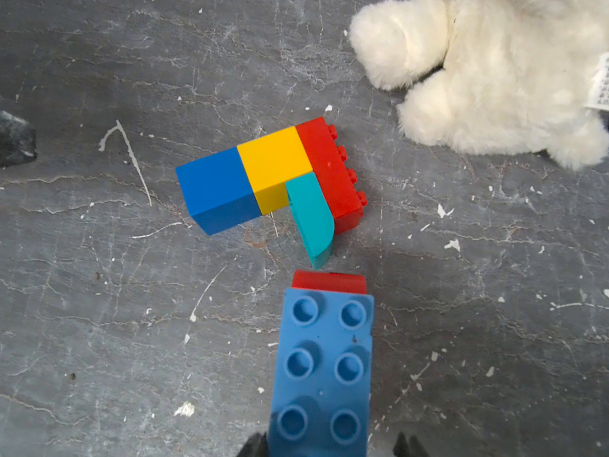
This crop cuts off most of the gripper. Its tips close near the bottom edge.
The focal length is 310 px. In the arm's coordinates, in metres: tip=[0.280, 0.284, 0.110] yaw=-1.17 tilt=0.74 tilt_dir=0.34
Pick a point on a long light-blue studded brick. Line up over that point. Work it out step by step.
Long light-blue studded brick: at (322, 402)
Where the gripper would land: (339, 449)
Offset right in the image ≈ -0.005 m
Offset up in the image ≈ 0.013 m
Image right, in the arm's axes = (cos(yaw), sin(yaw)) = (cos(-1.17), sin(-1.17)) = (0.390, -0.921)
Image up, in the arm's axes = (-sin(yaw), cos(yaw)) = (0.921, 0.390)
Move = offset right × image right + offset up × image up = -0.005 × (0.390, -0.921) + 0.013 × (0.921, 0.390) = (0.010, 0.010) m
New position = tip + move = (0.280, 0.284) + (0.010, 0.010) = (0.290, 0.294) m
Length of the move = √(0.010² + 0.010²) = 0.014 m
Lined up to begin with (within 0.02 m)? 0.014 < 0.02, so yes
